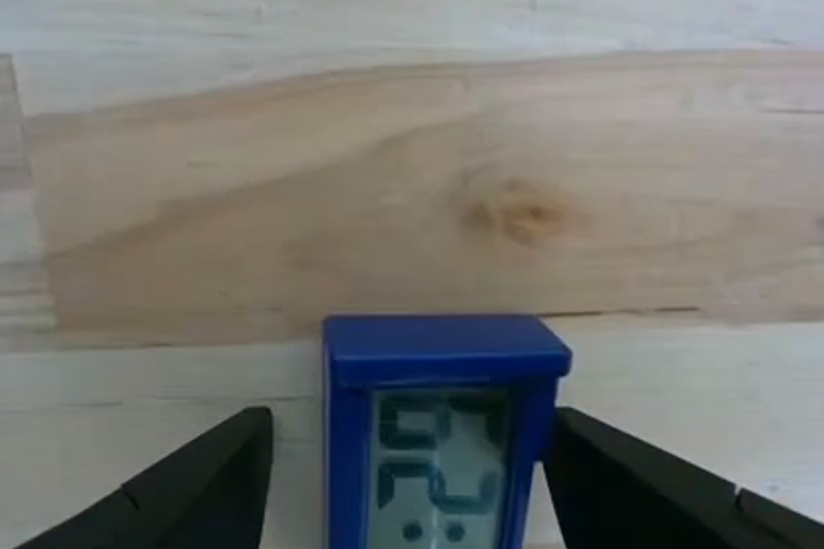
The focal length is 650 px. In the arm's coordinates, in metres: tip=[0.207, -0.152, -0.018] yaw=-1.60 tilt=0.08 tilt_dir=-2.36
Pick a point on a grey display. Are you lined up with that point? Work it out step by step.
Grey display: pixel (442, 496)
Where the gripper would land: (411, 430)
Error right in the image ≈ 0.003 m
Error up in the image ≈ -0.003 m
Image right, in the arm's axes = (cos(yaw), sin(yaw)) = (cos(-1.60), sin(-1.60)) = (-0.029, -1.000)
Image up, in the arm's axes = (-sin(yaw), cos(yaw)) = (1.000, -0.029)
Move = error right × image right + error up × image up = 0.003 × (-0.029, -1.000) + (-0.003) × (1.000, -0.029) = (-0.003, -0.003) m
Target = tip + move = (0.207, -0.152) + (-0.003, -0.003) = (0.204, -0.155) m
Length of the move = √((-0.003)² + (-0.003)²) = 0.004 m
Lined up (within 0.02 m)? 0.004 < 0.02, so yes
